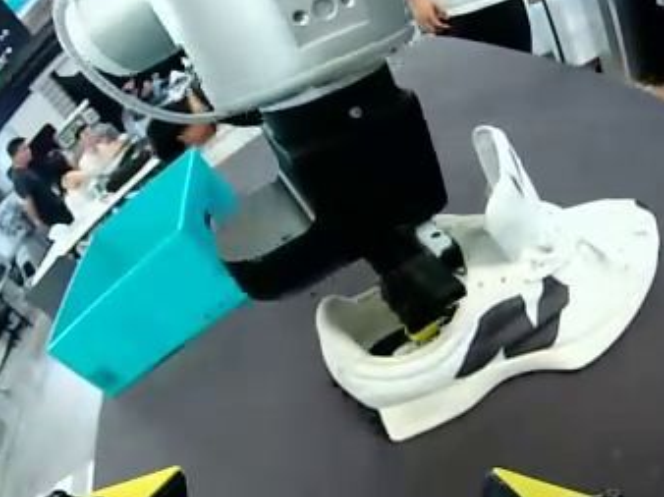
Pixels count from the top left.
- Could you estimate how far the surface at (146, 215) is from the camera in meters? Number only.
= 0.82
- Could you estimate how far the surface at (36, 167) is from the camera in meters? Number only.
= 3.23
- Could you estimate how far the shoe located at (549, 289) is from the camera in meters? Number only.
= 0.25
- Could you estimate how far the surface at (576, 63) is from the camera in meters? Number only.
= 1.72
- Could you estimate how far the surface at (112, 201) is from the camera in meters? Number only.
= 2.01
